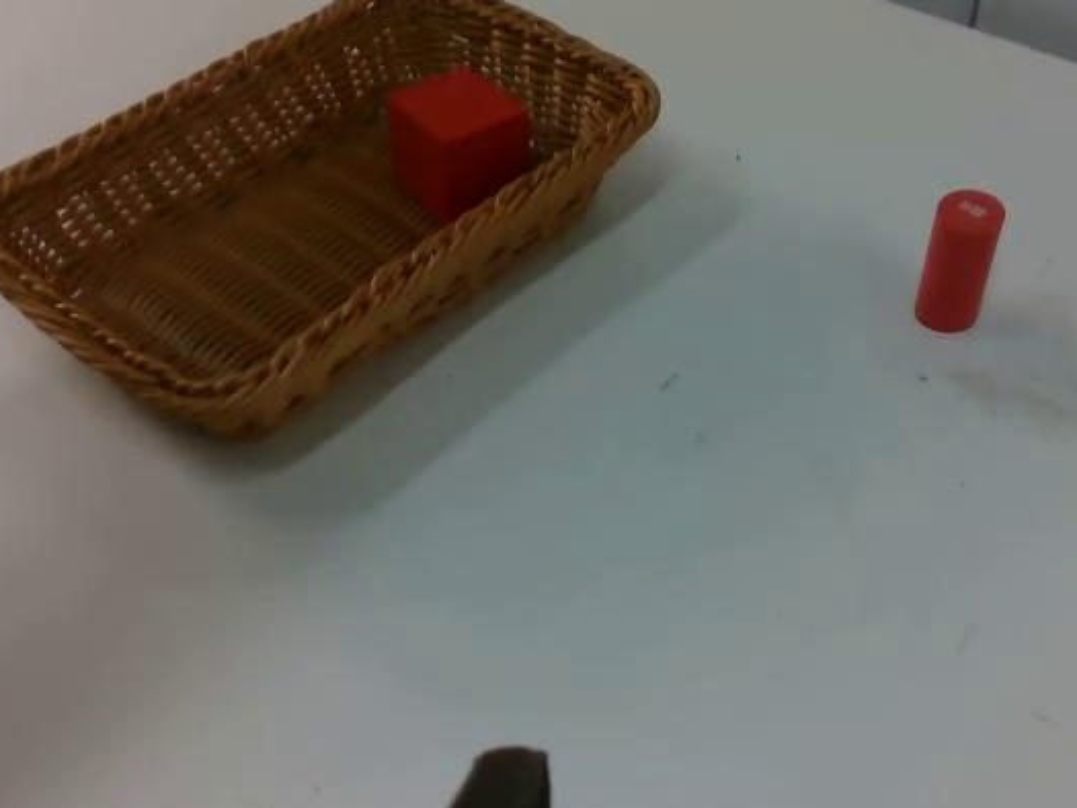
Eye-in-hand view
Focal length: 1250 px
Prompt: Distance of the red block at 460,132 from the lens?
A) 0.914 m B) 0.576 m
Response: B)

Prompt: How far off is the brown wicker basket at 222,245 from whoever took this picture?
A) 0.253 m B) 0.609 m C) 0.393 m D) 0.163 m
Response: B)

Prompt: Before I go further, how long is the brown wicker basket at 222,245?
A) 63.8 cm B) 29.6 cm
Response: B)

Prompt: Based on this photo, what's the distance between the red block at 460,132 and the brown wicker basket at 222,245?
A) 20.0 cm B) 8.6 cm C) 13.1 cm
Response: C)

